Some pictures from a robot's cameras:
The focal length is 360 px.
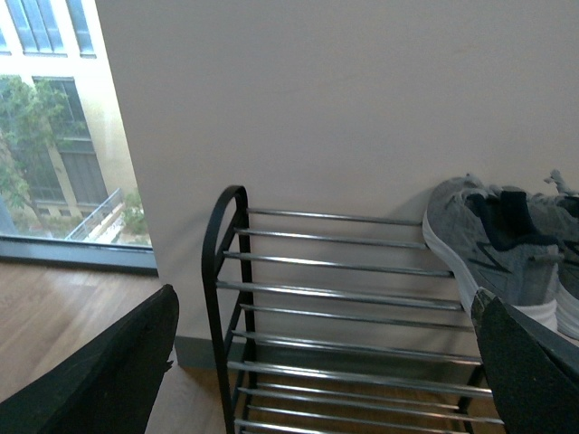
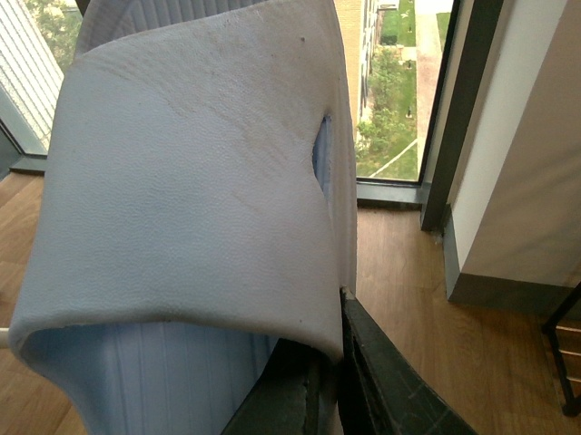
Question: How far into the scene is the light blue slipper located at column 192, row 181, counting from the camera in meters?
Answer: 0.07 m.

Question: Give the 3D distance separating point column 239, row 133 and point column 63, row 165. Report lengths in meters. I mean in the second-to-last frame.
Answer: 0.81 m.

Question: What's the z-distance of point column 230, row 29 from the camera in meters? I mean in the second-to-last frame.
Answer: 0.45 m.

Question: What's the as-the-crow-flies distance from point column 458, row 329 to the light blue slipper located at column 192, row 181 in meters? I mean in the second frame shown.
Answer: 0.81 m.

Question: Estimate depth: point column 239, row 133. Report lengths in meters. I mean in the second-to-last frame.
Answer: 0.53 m.

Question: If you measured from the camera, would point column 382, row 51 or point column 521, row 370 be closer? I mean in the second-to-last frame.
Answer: Point column 521, row 370.

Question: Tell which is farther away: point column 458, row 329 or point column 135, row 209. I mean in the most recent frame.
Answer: Point column 458, row 329.

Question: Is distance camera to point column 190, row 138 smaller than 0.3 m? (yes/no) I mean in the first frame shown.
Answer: No.

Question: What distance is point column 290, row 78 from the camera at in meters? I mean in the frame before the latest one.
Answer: 0.48 m.

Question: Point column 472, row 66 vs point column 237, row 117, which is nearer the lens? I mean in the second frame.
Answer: Point column 237, row 117.

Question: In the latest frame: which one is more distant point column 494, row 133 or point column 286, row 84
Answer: Point column 494, row 133.

